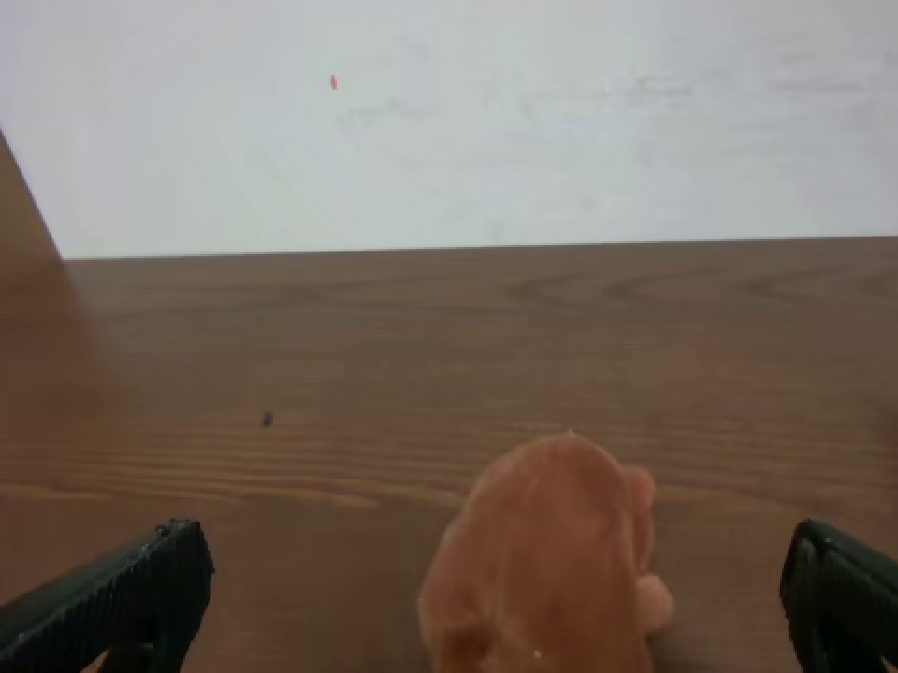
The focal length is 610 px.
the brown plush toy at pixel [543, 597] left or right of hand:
right
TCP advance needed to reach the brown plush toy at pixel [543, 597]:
71mm
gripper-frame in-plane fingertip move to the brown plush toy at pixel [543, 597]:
right by 18mm, down by 93mm
